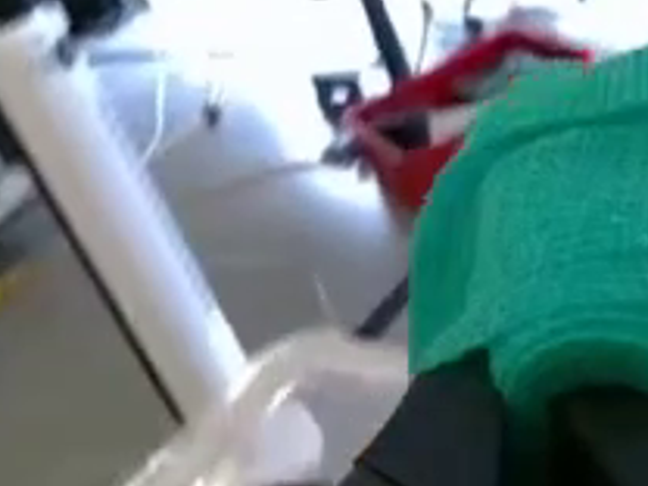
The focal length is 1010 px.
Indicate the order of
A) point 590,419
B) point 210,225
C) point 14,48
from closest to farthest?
point 590,419 → point 14,48 → point 210,225

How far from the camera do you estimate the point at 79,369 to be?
2752 mm

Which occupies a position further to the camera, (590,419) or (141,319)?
(141,319)

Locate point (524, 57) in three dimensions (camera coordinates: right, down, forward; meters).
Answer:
(0.581, -0.534, 2.850)

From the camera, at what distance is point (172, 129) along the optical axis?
13.000ft

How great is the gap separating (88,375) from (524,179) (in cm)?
267.5

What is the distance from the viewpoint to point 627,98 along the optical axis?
0.122 metres

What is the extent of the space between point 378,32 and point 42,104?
188.8 centimetres

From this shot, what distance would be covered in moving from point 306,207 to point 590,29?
110.6 centimetres

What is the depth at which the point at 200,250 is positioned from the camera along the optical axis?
3.031 meters

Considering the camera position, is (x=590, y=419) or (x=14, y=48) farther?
(x=14, y=48)

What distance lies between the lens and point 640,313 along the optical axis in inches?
3.64

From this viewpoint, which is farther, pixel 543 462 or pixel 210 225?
pixel 210 225

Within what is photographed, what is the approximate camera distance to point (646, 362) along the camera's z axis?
89 millimetres

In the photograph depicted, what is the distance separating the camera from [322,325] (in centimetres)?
242.4

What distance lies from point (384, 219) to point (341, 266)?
0.213 meters

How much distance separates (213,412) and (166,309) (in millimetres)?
1239

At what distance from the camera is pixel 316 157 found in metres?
3.274

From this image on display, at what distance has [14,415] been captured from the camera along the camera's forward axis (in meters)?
2.681

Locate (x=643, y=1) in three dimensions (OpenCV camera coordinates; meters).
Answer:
(1.064, -0.804, 3.251)

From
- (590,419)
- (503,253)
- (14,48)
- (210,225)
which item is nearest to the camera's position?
(590,419)

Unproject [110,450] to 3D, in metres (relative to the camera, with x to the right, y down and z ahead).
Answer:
(-0.479, 0.470, 2.350)

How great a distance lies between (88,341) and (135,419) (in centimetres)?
51.0
